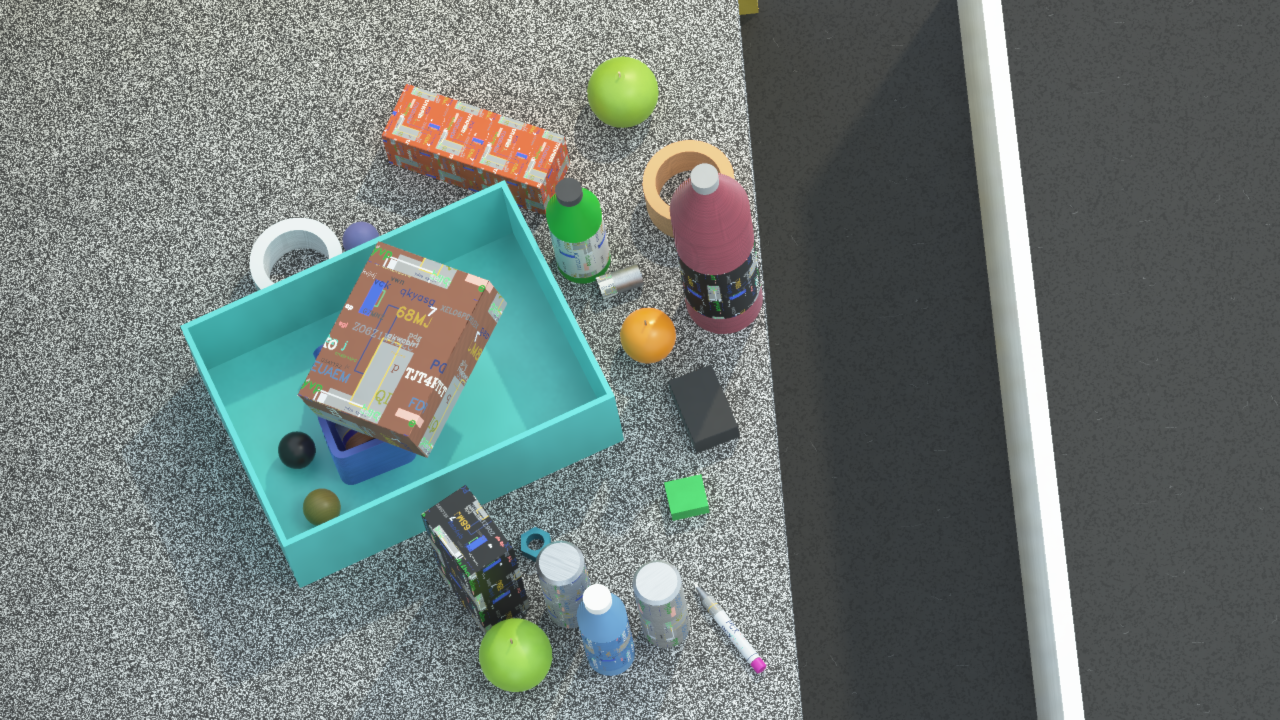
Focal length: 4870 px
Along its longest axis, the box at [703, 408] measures 0.09 metres.
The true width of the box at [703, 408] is 0.06 metres.
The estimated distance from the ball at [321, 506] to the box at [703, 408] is 0.44 metres.
